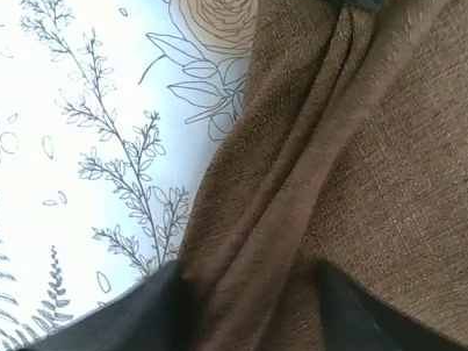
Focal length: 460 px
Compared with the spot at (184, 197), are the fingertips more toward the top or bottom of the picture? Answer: Bottom.
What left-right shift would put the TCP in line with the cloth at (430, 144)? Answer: 5.6 cm right.
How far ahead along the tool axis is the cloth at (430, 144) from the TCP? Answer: 2.6 cm.
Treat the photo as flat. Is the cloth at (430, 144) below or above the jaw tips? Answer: Above.
